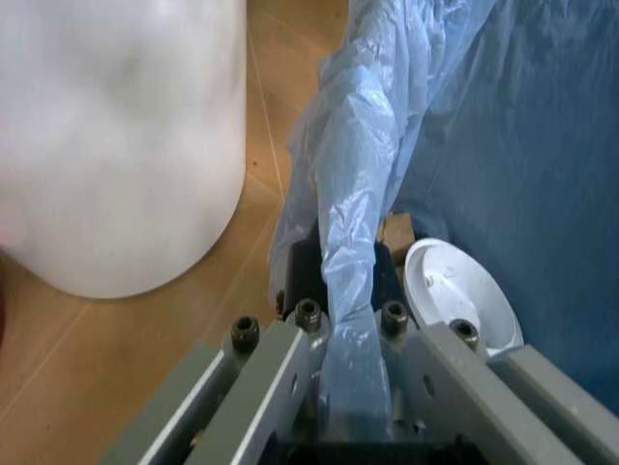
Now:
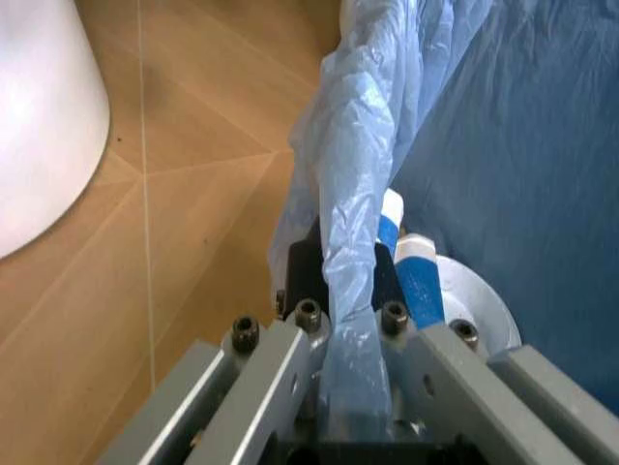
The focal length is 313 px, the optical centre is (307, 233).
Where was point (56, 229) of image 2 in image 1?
[214, 250]
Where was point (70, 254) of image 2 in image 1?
[230, 274]
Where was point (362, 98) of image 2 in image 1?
moved
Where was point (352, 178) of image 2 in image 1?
moved
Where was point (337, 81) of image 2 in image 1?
moved
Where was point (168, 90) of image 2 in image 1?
[291, 116]
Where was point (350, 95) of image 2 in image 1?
moved
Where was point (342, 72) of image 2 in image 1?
moved
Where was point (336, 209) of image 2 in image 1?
moved
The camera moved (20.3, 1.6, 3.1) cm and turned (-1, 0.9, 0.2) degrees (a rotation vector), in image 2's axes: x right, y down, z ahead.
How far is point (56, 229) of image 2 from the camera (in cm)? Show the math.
Match in image 1: (214, 250)
Lens distortion: small
Corrected for the turn = (214, 250) rotated by (1, -0.9, -0.2) degrees = (209, 245)
Shift in x = 209 - 56 = 153 px
Pixels from centre = 209 - 307 = -98 px
Depth = (focal length · move right - pixels from centre · move ahead) / shift = (313 · 20.3 - (-98) · 3.1) / 153 = (6353.9 - (-303.8)) / 153 = 6657.7 / 153 = 43.5 cm
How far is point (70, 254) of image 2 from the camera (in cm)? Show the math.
Match in image 1: (230, 274)
Lens distortion: small, but non-square pixels can throw off triangulation
Depth ≈ 41.7 cm
